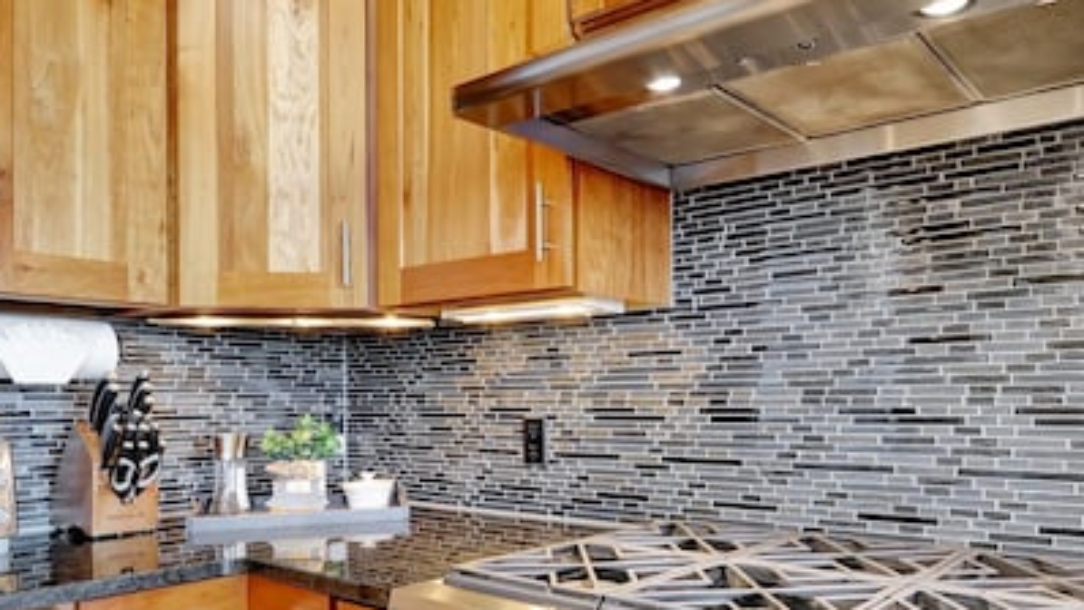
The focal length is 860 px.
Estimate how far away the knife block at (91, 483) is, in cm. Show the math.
Opposite edges: (87, 423), (87, 538)
Real span: about 23.7 cm
Span in the image = 538 - 423 = 115 px
Distance = focal length * real span / span in the image = 860 * 23.7 / 115 = 177.2 cm
